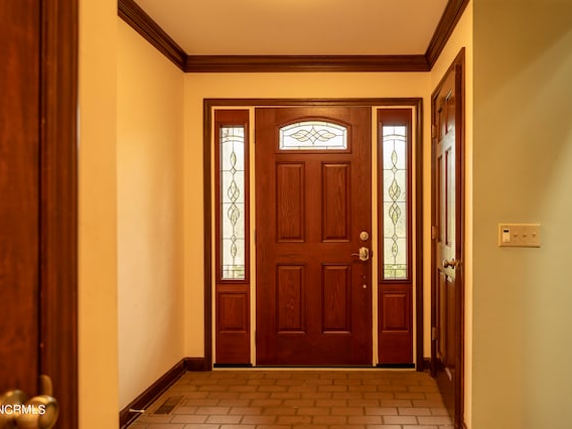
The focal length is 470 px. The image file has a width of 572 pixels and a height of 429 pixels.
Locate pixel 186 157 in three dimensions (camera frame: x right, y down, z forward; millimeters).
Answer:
(-840, -482, 3967)

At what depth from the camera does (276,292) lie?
3.97 m

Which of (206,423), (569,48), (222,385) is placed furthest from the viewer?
(222,385)

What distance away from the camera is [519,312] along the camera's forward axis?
2.41 meters

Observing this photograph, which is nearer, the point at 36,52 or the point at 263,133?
the point at 36,52

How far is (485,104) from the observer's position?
243 centimetres

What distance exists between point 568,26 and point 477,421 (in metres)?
2.06

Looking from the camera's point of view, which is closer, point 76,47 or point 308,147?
point 76,47

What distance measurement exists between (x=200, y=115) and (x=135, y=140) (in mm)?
1035

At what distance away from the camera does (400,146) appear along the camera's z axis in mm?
3955

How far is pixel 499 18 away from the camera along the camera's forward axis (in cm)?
243

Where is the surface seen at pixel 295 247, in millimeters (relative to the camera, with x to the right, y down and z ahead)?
(80, 275, 3955)

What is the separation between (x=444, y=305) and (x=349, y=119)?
65.8 inches

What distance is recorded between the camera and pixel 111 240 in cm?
104

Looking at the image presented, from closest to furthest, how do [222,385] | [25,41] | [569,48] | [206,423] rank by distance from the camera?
[25,41] < [569,48] < [206,423] < [222,385]

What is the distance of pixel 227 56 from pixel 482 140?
2.28 metres

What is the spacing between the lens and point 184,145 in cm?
396

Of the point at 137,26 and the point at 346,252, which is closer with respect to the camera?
the point at 137,26

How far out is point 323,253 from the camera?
395 centimetres

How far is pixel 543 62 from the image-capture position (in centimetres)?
240

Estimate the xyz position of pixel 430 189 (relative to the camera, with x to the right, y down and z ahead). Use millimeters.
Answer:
(1183, -202, 3871)

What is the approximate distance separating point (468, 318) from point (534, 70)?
4.34 feet

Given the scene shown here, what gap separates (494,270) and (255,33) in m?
2.30
